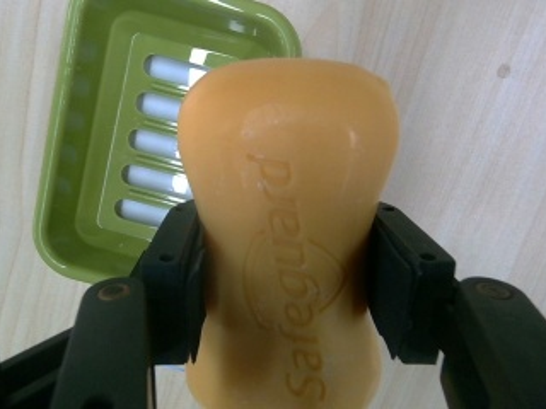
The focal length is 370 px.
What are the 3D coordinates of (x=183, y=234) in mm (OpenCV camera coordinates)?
(-20, 7, 82)

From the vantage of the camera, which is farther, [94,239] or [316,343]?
[94,239]

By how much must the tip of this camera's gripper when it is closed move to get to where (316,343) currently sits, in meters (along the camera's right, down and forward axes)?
(0.008, 0.023, -0.033)

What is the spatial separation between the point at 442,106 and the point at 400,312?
14.1 cm

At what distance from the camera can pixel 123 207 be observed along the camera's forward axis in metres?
0.18

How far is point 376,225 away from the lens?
0.09 m

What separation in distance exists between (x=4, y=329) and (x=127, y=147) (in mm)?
126

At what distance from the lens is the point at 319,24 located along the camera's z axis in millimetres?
175

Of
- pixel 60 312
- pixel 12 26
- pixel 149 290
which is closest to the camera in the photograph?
pixel 149 290

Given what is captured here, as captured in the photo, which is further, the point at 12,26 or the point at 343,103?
the point at 12,26

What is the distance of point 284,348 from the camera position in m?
0.08

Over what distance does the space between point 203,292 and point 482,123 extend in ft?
0.55

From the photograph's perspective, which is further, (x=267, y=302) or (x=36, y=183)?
(x=36, y=183)

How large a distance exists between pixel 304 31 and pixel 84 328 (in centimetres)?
16.2

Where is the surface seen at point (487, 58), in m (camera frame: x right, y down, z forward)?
(0.101, -0.069, 0.183)

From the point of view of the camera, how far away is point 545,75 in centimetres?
18.6

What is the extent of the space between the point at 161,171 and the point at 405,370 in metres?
0.17

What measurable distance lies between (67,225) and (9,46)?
0.09 metres

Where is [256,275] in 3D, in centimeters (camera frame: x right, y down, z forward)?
(-0.4, 1.5, 7.9)

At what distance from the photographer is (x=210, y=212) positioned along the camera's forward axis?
0.264ft

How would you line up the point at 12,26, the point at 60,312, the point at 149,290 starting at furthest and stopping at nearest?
the point at 60,312 > the point at 12,26 > the point at 149,290

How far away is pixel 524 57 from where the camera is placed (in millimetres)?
184

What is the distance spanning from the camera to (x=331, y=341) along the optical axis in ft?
0.27

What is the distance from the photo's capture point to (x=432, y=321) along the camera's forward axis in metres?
0.07

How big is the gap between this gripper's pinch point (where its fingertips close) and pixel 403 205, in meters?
0.10

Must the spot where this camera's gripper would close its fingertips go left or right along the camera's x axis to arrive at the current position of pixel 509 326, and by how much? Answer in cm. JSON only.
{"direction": "right", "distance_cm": 3.7}

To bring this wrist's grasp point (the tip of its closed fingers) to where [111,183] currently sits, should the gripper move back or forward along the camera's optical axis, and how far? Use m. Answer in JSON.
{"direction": "forward", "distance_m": 0.059}
